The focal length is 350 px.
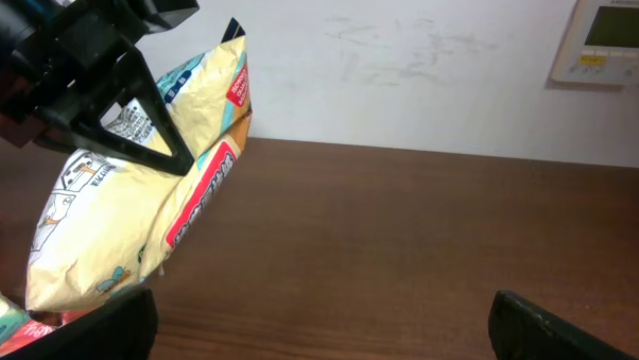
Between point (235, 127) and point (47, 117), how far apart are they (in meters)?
0.106

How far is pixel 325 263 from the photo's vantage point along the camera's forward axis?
35.8 cm

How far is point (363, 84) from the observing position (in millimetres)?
580

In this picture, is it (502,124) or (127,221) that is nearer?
(127,221)

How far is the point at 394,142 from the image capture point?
2.061ft

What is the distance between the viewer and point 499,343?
0.293 ft

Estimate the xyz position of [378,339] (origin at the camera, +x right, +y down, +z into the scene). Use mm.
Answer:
(49, 131, 283)

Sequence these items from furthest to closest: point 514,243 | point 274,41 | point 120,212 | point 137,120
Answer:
point 274,41
point 514,243
point 137,120
point 120,212

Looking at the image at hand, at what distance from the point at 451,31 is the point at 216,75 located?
1.448 ft

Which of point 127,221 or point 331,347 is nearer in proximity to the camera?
point 127,221

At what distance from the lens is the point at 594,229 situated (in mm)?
439

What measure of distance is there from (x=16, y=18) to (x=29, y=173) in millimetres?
433

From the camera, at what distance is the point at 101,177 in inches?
7.17

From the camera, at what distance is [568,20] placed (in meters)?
0.507

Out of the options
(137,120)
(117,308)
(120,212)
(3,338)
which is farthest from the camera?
(3,338)

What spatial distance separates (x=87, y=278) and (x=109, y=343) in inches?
4.30

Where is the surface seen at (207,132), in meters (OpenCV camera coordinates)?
(-0.074, -0.032, 0.228)

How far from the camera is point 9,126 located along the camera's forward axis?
7.08 inches

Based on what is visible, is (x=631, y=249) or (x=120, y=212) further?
(x=631, y=249)

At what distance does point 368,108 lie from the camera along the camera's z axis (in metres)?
0.601

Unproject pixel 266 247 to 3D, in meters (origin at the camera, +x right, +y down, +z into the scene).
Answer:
(-0.057, 0.074, 0.375)

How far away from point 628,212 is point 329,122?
46.8cm

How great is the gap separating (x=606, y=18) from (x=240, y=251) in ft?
1.999
